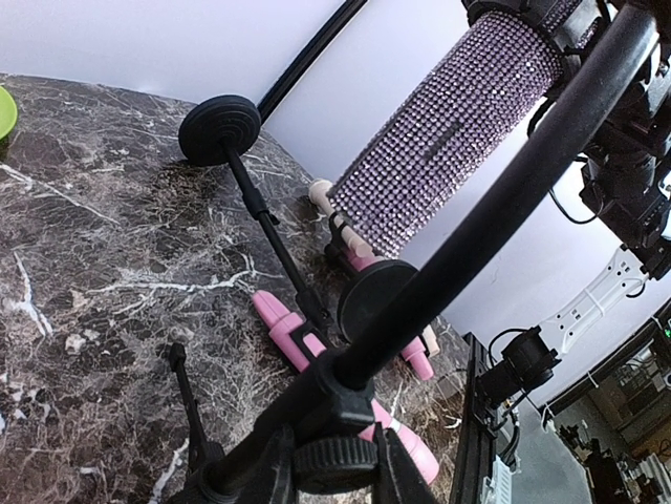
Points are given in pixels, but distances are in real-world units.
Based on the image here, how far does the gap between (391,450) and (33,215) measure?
0.30m

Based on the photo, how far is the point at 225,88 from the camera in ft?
2.29

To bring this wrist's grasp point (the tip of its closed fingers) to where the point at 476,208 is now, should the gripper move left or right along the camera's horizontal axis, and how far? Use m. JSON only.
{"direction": "right", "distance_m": 0.028}

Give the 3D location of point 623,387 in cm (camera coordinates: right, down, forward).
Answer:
(442.8, 200.1, 382.6)

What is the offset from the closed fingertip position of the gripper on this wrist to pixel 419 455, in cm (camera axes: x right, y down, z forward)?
(7.9, 12.1, 18.0)

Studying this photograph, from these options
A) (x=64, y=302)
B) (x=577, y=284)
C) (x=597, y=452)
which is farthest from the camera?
(x=597, y=452)

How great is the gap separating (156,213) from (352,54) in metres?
0.65

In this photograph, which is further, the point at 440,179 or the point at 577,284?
the point at 577,284

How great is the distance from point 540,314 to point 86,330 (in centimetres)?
80.1

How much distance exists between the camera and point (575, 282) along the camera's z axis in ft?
2.12

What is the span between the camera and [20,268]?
186 mm

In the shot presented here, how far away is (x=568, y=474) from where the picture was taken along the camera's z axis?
1.866 feet

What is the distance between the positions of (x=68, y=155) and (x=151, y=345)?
0.22 meters

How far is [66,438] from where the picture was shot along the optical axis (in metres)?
0.14

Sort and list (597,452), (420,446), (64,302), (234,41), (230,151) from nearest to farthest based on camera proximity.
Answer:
1. (64,302)
2. (420,446)
3. (230,151)
4. (234,41)
5. (597,452)

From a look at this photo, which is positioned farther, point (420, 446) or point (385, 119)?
point (385, 119)

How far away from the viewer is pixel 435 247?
752 mm

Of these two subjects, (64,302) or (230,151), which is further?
(230,151)

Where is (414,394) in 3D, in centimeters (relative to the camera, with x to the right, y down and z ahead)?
(11.1, 17.7, 42.1)

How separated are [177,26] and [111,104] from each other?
18.8 centimetres

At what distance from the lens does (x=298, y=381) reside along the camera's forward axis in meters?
0.09

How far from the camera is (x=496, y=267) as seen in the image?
0.71 meters

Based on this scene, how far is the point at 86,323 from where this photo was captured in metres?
0.20

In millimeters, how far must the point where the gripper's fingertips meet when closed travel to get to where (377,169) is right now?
89

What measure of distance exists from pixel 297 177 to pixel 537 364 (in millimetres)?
545

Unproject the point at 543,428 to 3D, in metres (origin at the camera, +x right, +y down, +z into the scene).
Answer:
(0.492, 0.396, 0.646)

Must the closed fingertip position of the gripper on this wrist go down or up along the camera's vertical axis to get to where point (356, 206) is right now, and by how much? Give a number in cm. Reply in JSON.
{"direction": "up", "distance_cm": 7.0}
